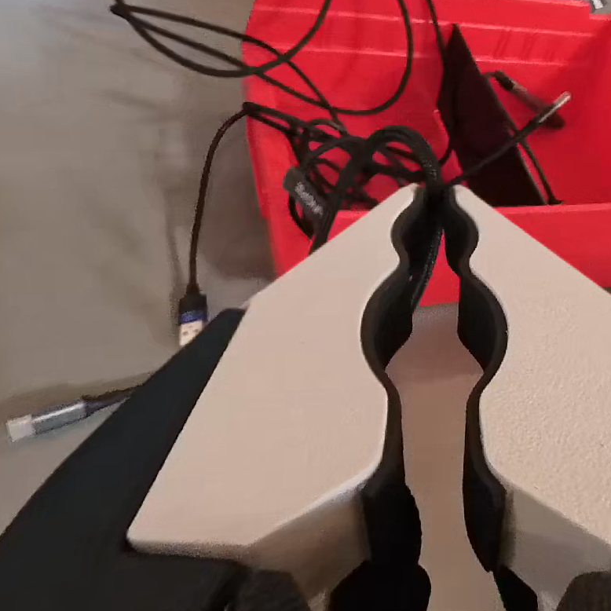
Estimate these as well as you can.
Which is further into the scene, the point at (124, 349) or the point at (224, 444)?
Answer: the point at (124, 349)
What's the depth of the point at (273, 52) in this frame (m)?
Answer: approximately 0.428 m
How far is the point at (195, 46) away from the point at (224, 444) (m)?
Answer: approximately 0.448 m
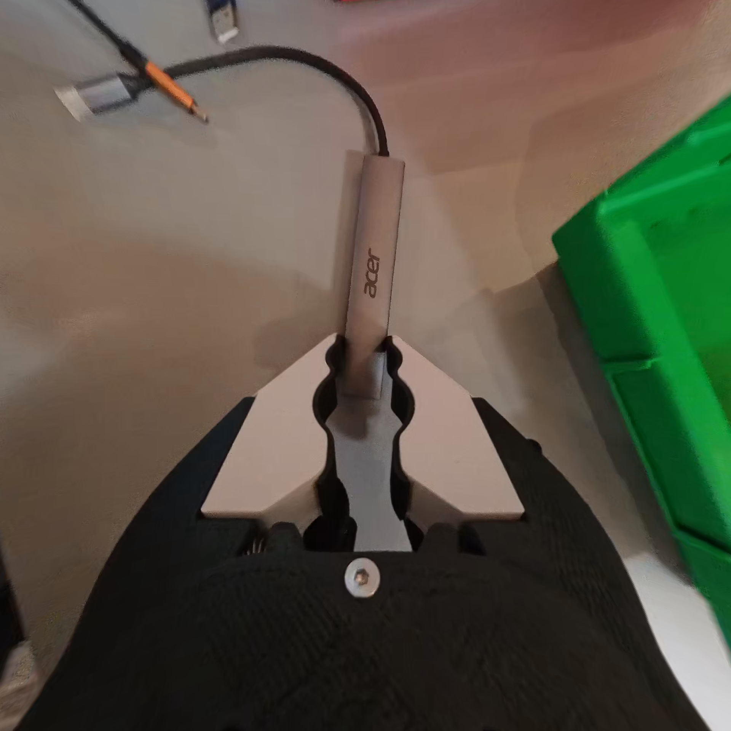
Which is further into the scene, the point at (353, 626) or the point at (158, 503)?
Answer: the point at (158, 503)
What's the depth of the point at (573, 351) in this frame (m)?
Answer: approximately 0.163 m
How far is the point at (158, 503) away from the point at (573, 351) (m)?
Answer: approximately 0.187 m
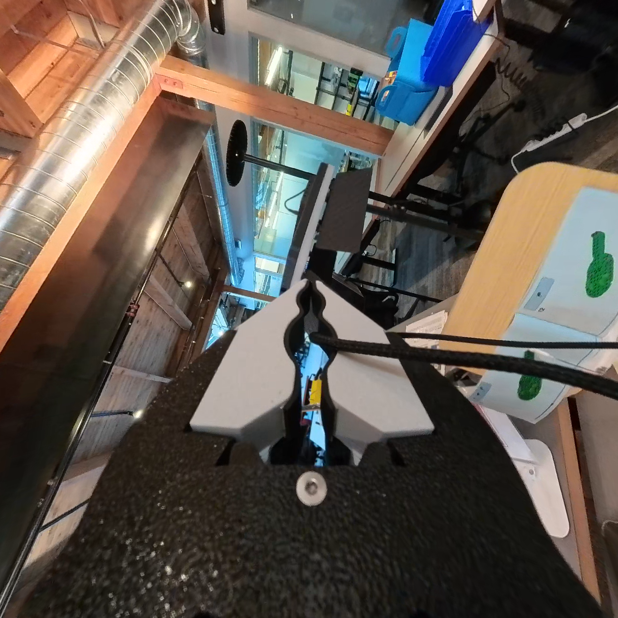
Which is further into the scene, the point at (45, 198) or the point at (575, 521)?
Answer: the point at (45, 198)
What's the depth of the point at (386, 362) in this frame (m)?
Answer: approximately 0.083 m
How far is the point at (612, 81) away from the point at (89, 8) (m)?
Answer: approximately 3.419 m
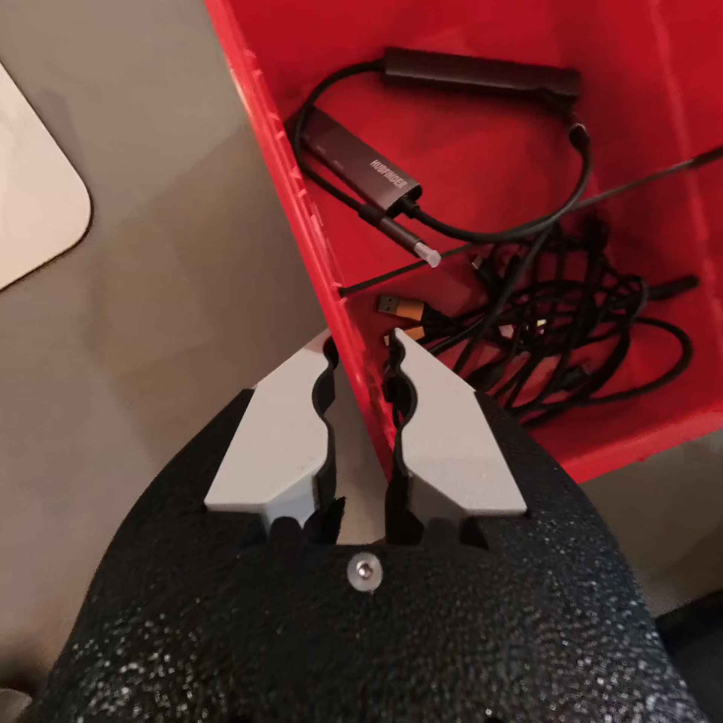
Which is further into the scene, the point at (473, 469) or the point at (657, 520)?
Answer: the point at (657, 520)
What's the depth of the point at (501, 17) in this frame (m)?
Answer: approximately 0.181 m
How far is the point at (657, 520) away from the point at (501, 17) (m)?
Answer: approximately 0.374 m
